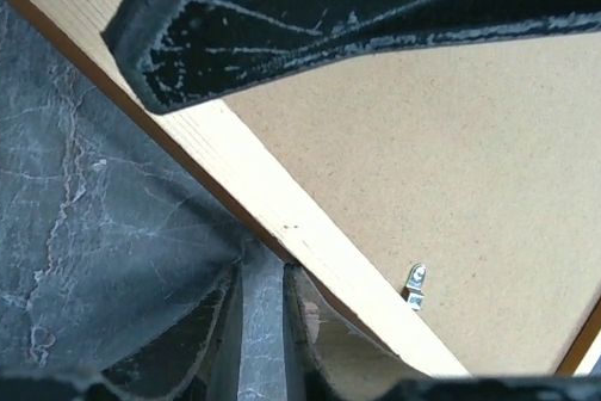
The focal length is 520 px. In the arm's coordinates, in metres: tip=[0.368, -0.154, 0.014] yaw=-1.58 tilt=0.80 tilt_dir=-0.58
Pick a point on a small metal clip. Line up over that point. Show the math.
Small metal clip: at (415, 281)
Spot straight below the gripper: (248, 268)
Error right in the image ~ 0.067 m
Error up in the image ~ -0.016 m
Image right, in the arm's axes = (cos(yaw), sin(yaw)) = (cos(-1.58), sin(-1.58)) = (-0.009, -1.000)
Image up, in the arm's axes = (-sin(yaw), cos(yaw)) = (1.000, -0.009)
Move = error right * image right + error up * image up = 0.067 * (-0.009, -1.000) + (-0.016) * (1.000, -0.009) = (-0.017, -0.067) m
New position = tip + move = (0.368, -0.154) + (-0.017, -0.067) = (0.351, -0.221) m
Distance to move = sqrt((-0.017)**2 + (-0.067)**2) = 0.069 m
Already lined up (within 0.02 m)? 0.069 >= 0.02, so no
